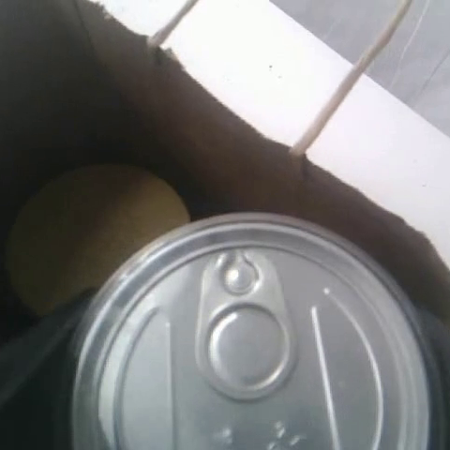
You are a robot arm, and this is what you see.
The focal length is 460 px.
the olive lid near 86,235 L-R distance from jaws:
81 millimeters to the left.
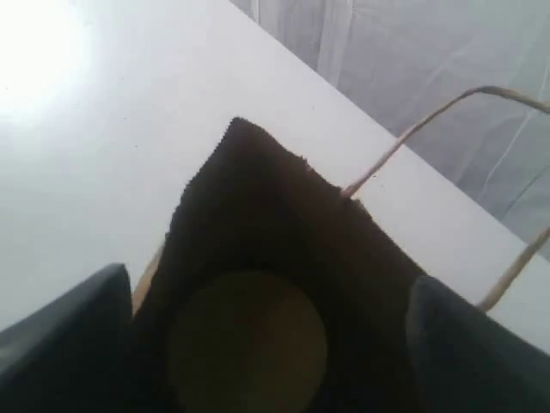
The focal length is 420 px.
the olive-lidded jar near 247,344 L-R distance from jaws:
13 millimeters to the left.
